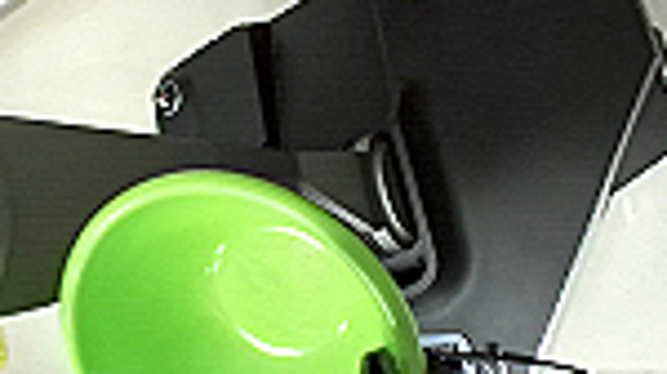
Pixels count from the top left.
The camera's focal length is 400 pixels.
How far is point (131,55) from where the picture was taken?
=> 1128 millimeters.
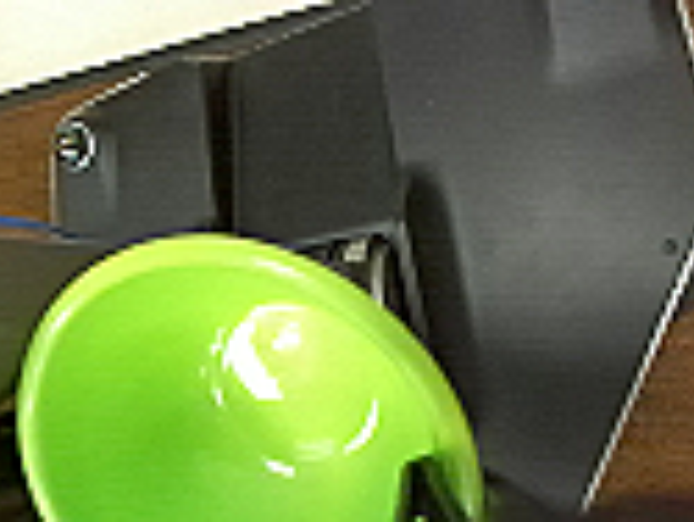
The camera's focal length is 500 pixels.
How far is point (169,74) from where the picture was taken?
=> 546 millimeters.
